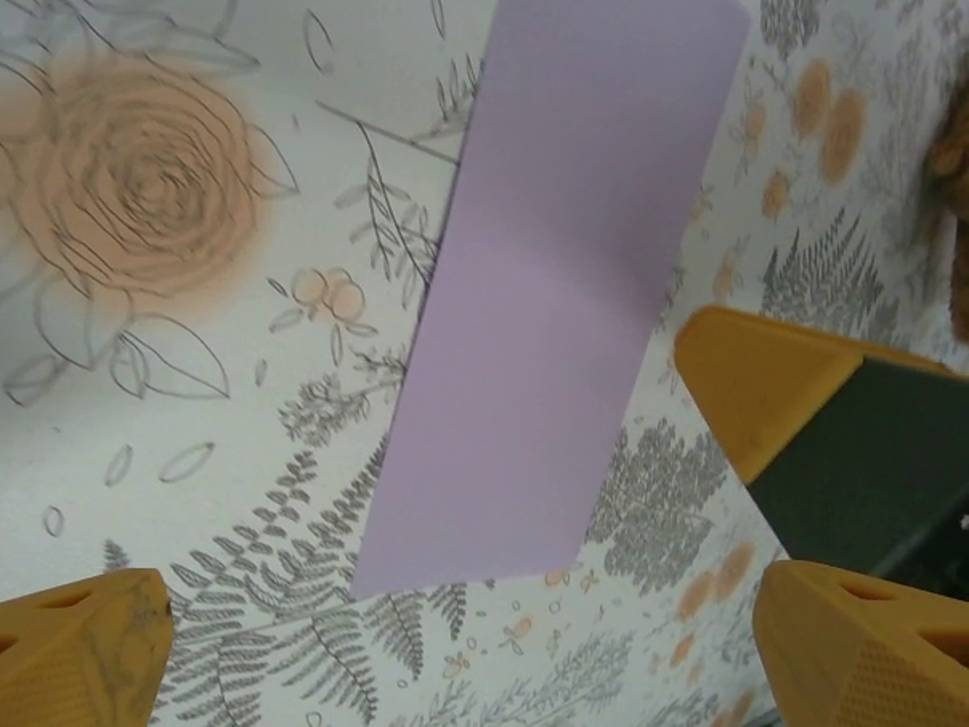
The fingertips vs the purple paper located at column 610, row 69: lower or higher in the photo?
lower
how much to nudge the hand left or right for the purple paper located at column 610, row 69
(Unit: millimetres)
right by 42mm
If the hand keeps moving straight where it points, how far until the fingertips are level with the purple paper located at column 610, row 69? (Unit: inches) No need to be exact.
5in
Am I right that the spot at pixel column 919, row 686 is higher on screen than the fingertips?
no
